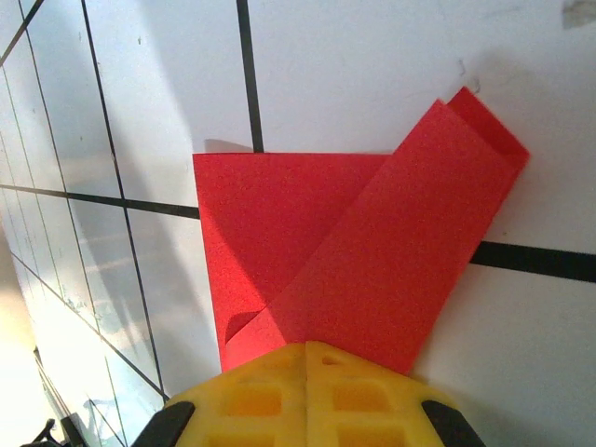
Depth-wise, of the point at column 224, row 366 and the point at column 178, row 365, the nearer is the point at column 224, row 366.
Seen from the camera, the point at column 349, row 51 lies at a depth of 66mm.
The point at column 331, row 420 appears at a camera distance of 59mm.
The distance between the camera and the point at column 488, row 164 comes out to 54mm.
